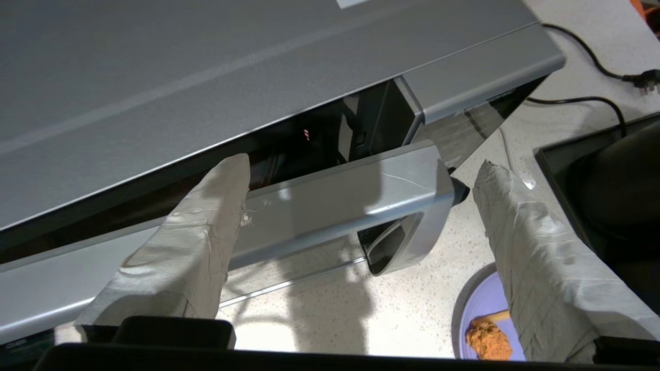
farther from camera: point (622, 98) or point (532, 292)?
point (622, 98)
